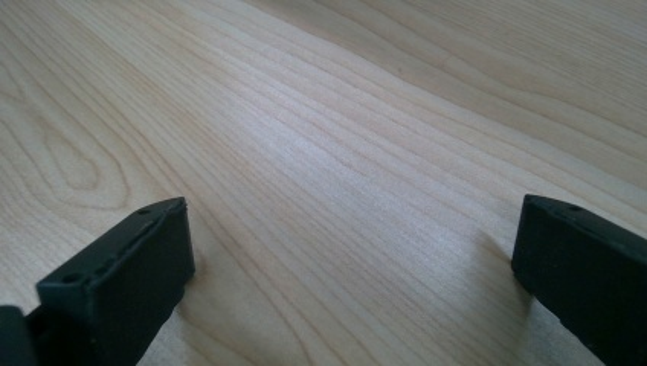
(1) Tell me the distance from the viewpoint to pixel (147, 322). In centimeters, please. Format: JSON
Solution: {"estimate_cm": 6.4}
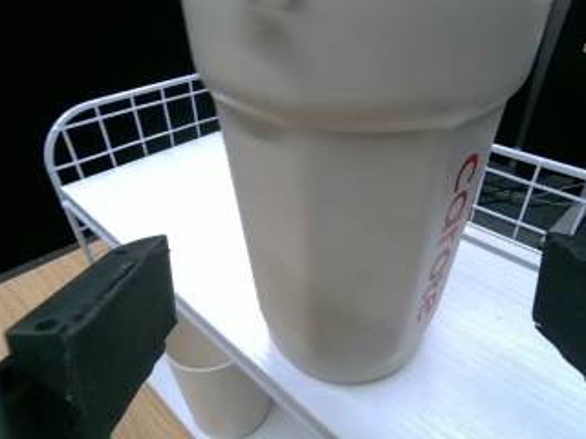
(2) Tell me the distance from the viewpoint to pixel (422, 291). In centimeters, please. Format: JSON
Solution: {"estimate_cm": 12.5}
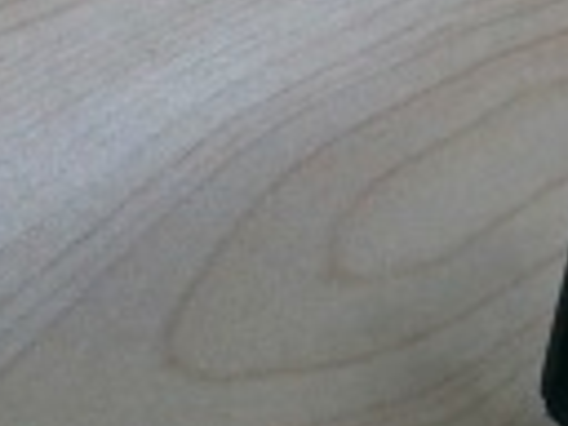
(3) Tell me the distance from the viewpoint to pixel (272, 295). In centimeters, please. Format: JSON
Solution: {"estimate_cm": 11.0}
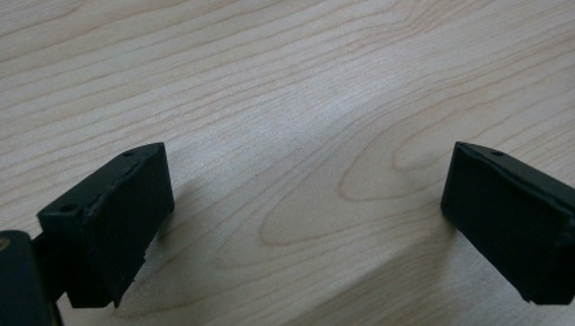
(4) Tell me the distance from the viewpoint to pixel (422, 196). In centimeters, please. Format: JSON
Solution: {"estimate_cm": 9.8}
